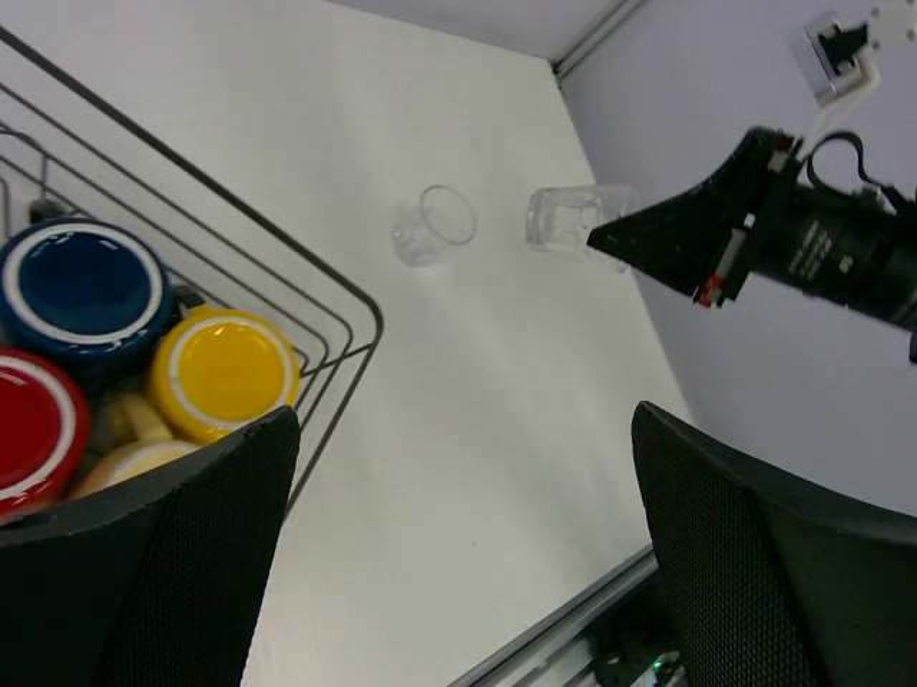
**Question:** If the gripper moved left, as seen from its wrist camera, would that carry it toward the dark blue mug?
**Answer:** yes

**Question:** Would the centre of the photo get closer to the dark blue mug if the dark blue mug were nudged slightly rightward?
**Answer:** yes

